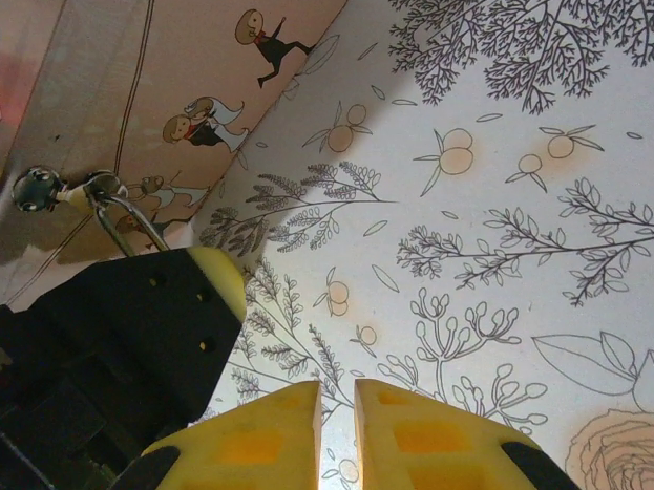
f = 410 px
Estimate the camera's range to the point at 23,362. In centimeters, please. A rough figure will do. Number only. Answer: 11
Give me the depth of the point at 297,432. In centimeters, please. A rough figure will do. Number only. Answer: 7
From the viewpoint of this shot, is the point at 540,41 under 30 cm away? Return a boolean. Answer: True
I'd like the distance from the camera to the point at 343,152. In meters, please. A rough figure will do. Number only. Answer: 0.16
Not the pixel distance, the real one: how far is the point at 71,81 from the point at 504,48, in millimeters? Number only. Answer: 128
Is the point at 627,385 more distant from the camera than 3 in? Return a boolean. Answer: True
